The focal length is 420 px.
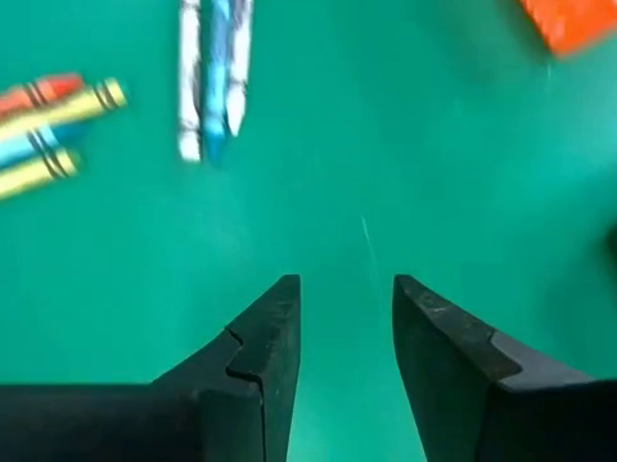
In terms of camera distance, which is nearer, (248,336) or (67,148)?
(248,336)

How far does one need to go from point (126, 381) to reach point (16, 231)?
8.7 cm

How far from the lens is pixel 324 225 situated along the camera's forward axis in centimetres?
19.5

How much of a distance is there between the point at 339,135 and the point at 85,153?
0.121m

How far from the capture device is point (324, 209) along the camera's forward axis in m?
0.196

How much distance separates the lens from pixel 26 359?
19.0cm

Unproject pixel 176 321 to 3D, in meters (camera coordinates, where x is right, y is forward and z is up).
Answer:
(-0.060, 0.192, -0.041)

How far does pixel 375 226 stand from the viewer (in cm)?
19.5

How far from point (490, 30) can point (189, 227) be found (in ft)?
0.576

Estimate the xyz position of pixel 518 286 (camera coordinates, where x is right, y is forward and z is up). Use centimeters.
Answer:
(9.8, 19.3, -2.6)

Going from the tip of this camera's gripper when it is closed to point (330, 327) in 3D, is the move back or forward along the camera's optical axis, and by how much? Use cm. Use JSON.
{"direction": "forward", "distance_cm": 8.2}

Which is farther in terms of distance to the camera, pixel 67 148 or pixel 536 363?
pixel 67 148

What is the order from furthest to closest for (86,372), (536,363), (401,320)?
(86,372) → (401,320) → (536,363)

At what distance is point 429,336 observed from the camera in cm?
8.0

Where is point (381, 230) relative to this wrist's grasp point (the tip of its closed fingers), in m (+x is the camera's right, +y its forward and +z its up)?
(0.022, 0.086, 0.018)

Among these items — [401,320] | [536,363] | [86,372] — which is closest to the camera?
[536,363]

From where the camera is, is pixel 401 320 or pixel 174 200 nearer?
pixel 401 320

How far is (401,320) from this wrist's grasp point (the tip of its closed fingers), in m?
0.016

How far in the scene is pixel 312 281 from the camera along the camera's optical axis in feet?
0.634

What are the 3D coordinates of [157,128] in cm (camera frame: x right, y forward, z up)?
(-7.2, 19.9, 4.9)

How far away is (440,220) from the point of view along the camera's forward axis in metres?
0.196

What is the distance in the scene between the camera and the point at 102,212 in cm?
19.6

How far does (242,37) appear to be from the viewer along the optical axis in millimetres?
195

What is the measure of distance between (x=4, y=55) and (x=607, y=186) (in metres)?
0.298

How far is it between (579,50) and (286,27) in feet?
0.478

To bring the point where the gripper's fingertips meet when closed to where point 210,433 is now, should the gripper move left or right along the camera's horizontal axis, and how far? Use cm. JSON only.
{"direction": "left", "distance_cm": 2.1}

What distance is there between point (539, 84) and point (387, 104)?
76 millimetres
